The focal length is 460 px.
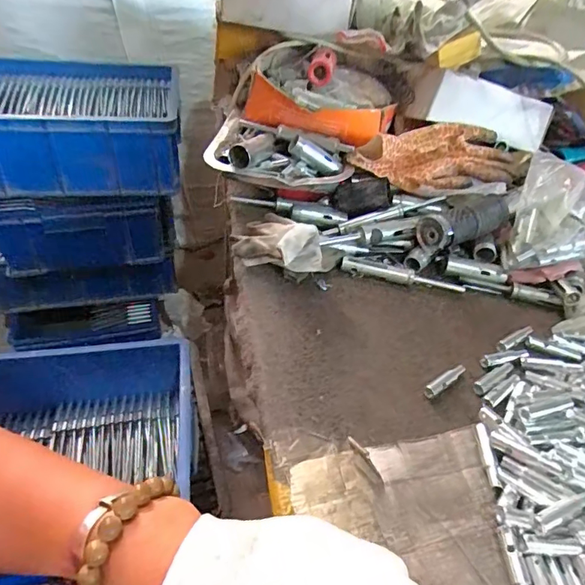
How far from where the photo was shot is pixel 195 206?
4.479 ft

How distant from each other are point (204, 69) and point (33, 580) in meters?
0.988

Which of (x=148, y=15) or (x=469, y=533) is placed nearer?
(x=469, y=533)

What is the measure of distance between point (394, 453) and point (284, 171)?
0.350 m

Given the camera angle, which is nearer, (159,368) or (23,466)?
(23,466)

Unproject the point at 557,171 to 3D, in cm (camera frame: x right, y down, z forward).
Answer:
(30.3, -13.8, 52.3)

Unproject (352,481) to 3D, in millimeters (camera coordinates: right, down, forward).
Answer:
(44, 137, 330)

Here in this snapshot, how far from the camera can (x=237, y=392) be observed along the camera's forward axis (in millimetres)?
923

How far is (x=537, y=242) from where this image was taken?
51.6cm

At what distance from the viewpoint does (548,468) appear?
13.13 inches

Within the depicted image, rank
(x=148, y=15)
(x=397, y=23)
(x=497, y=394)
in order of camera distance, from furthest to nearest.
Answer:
(x=148, y=15) → (x=397, y=23) → (x=497, y=394)

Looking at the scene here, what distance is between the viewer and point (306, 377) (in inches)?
15.82

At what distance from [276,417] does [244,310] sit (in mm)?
130

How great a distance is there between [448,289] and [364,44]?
35.6 centimetres

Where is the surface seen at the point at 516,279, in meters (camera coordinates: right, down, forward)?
(0.252, -0.014, 0.513)

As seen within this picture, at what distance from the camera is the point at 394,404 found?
1.303 feet

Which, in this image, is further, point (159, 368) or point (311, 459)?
point (159, 368)

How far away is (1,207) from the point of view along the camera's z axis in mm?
787

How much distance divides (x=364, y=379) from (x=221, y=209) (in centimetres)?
105.2

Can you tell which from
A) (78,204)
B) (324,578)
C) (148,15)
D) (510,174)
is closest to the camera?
(324,578)

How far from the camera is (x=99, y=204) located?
824 mm

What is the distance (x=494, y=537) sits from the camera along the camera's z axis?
31.8 cm

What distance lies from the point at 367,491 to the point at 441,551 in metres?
0.059
